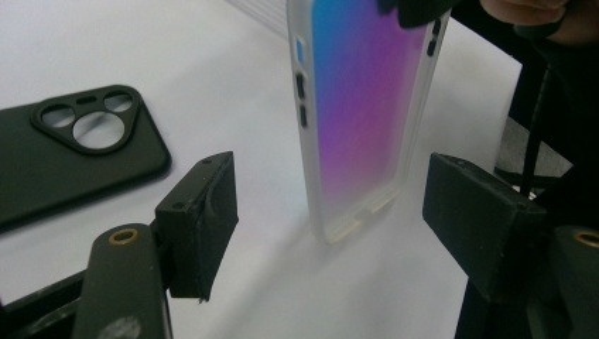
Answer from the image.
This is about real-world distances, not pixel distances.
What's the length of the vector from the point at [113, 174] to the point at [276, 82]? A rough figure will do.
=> About 153 mm.
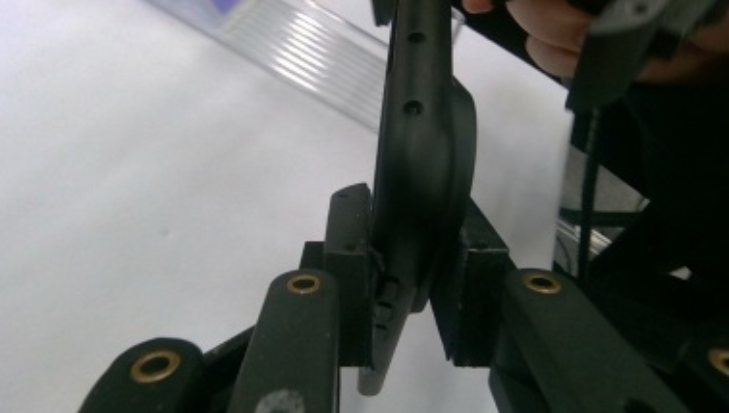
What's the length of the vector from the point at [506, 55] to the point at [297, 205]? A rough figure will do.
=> About 343 mm.
